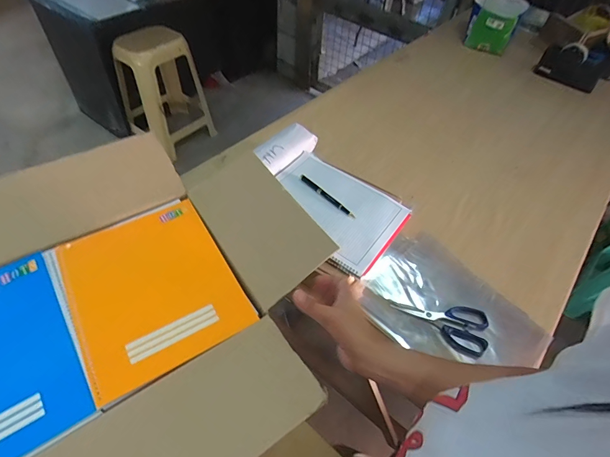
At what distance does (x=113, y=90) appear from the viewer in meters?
2.34

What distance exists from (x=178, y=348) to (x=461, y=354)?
51.1 centimetres

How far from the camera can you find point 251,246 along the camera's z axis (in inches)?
21.73

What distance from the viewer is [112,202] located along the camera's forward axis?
23.59 inches

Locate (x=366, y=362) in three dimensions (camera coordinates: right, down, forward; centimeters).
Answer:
(7.2, 15.5, 41.9)

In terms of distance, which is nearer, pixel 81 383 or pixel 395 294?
pixel 81 383

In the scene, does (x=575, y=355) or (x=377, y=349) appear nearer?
(x=575, y=355)

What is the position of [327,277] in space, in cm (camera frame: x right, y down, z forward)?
(3.3, 7.1, 52.0)

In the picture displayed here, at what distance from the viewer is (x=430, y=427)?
275 mm

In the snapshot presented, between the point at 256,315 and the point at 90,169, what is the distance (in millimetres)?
360

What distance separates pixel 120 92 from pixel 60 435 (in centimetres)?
250.4

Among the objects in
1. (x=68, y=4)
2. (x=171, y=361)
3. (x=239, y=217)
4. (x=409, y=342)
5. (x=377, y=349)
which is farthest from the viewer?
(x=68, y=4)

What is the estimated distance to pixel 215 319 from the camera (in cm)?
48.9

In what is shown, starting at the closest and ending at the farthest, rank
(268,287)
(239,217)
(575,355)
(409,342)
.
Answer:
(575,355), (268,287), (239,217), (409,342)

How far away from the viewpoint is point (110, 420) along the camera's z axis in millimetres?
413

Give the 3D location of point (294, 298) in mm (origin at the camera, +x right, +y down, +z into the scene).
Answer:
(-14, 87, 452)

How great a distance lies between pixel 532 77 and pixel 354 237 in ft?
4.77

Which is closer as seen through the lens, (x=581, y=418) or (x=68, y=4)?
(x=581, y=418)

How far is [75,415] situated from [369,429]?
1267 millimetres

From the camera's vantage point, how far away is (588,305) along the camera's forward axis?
6.594ft

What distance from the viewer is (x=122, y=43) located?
2172mm

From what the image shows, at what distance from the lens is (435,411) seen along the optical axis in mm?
283

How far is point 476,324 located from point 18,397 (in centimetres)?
73.3
